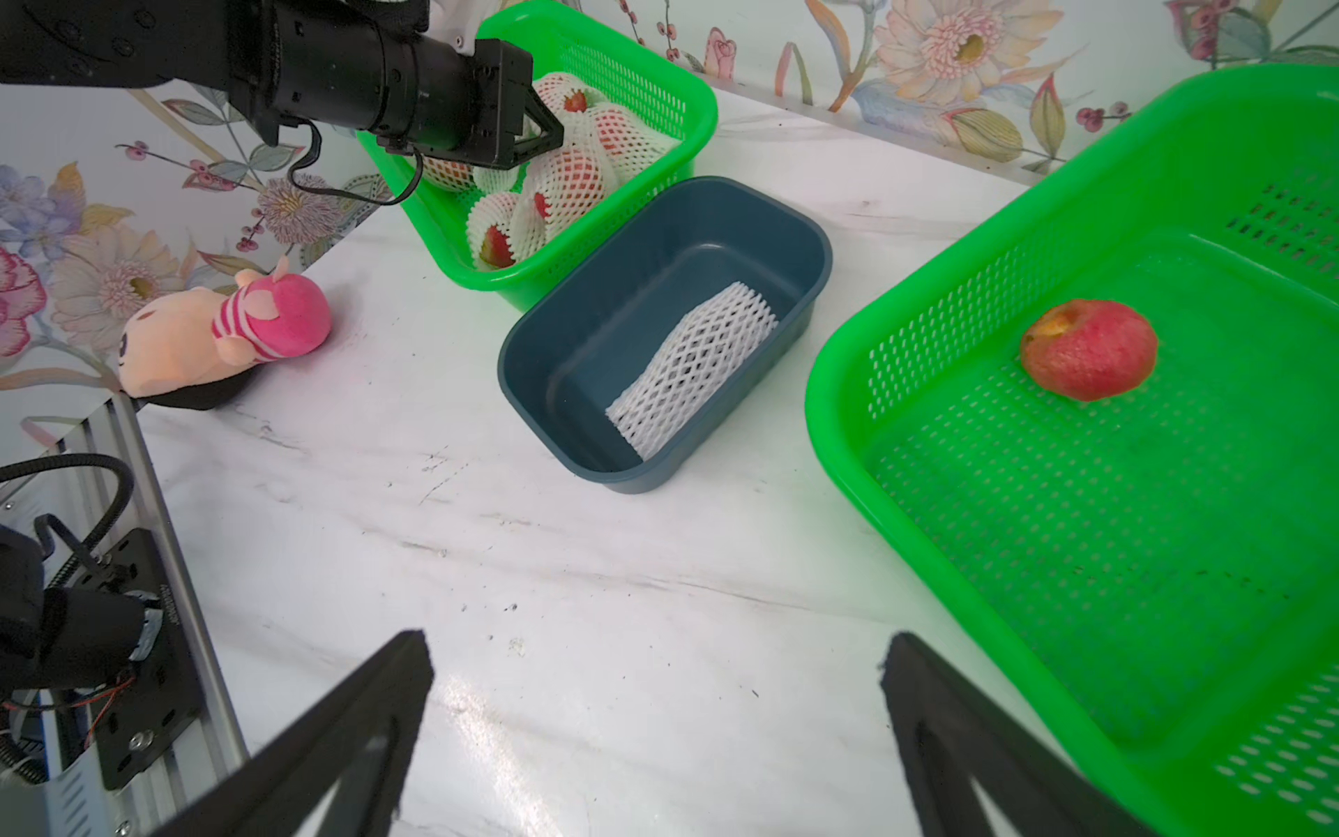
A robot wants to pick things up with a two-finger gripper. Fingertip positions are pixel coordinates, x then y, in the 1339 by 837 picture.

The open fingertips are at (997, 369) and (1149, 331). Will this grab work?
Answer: Yes

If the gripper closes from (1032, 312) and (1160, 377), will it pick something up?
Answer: Yes

